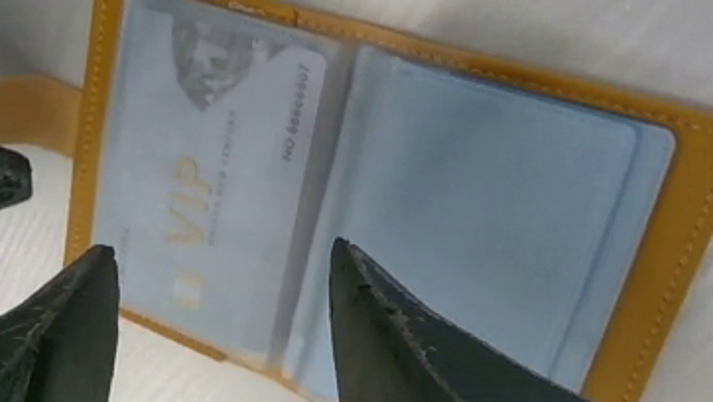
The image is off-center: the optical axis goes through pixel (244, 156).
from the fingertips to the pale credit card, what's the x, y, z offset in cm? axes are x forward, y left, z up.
4.9, 0.4, 3.6

